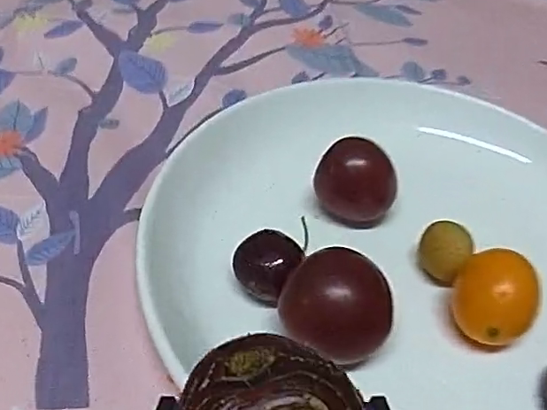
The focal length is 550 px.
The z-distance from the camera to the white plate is 28.9 centimeters.
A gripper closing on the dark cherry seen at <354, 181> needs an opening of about 3.8 centimeters.
